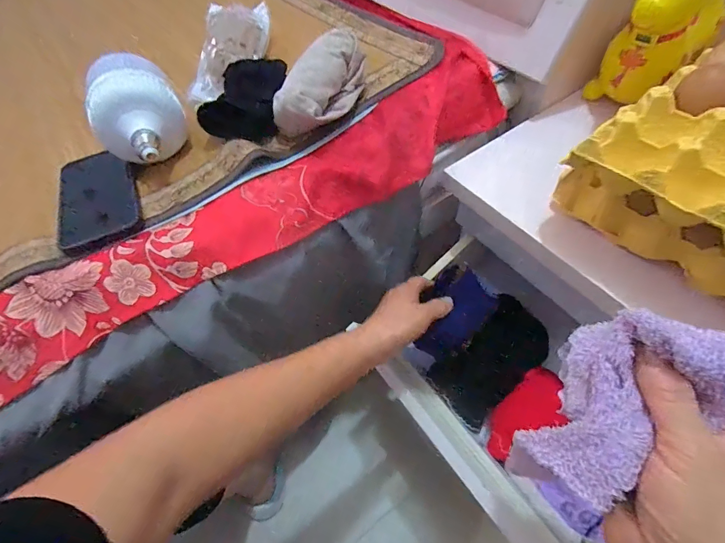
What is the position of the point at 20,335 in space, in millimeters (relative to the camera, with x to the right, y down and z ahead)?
(-303, 57, 342)

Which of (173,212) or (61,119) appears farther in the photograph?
(61,119)

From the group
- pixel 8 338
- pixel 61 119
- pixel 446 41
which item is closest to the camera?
pixel 8 338

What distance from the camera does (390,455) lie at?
71.3cm

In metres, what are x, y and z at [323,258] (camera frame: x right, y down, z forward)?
(-0.044, -0.014, 0.436)

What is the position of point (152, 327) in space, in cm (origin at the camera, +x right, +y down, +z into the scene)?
(-20.4, 5.4, 37.6)

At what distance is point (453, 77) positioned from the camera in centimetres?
45.7

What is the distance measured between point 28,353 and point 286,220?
0.26m

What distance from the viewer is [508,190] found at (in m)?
0.43

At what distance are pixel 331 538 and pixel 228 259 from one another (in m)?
0.55

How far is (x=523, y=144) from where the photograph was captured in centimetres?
47.0

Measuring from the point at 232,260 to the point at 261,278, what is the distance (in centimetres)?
3.5

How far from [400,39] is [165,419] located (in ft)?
1.79

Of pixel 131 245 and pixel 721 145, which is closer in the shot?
pixel 721 145

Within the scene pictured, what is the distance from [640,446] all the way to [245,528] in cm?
66.6

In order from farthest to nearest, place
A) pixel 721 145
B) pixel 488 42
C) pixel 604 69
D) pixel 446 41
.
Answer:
pixel 488 42 → pixel 446 41 → pixel 604 69 → pixel 721 145

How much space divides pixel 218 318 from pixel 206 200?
12.5 centimetres

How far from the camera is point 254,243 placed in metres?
0.40

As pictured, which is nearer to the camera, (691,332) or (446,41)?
(691,332)

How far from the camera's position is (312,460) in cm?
72.1

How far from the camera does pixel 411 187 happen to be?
0.47 metres

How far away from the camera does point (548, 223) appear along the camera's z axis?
0.41 m

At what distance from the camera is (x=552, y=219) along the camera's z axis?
40.5cm
